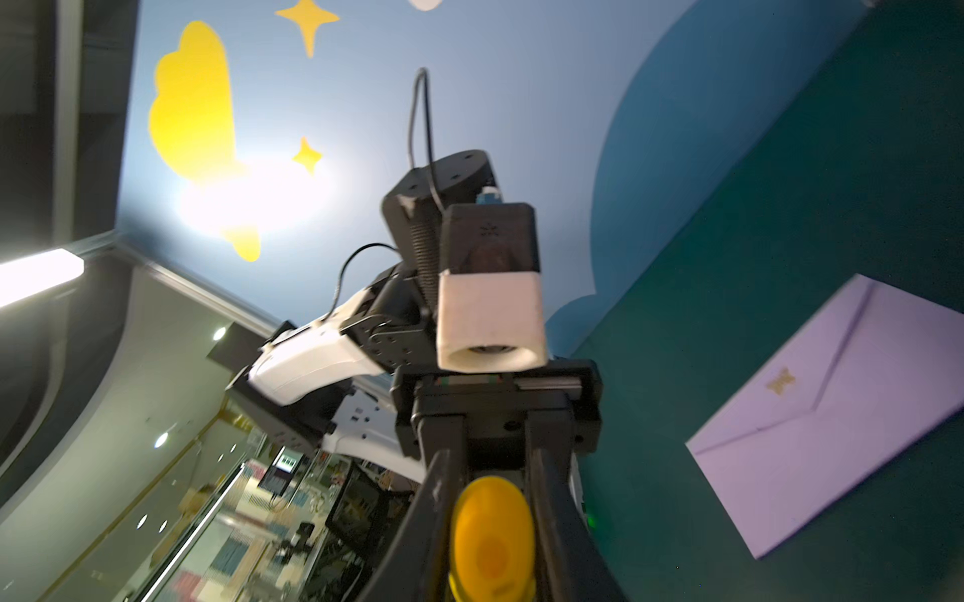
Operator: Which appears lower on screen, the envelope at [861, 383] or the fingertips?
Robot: the fingertips
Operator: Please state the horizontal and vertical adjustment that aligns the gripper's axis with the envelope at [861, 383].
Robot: right by 29.0 centimeters; down by 9.7 centimeters
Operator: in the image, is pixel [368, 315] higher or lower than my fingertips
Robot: higher
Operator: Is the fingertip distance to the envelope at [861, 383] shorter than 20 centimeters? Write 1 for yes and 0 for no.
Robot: 0
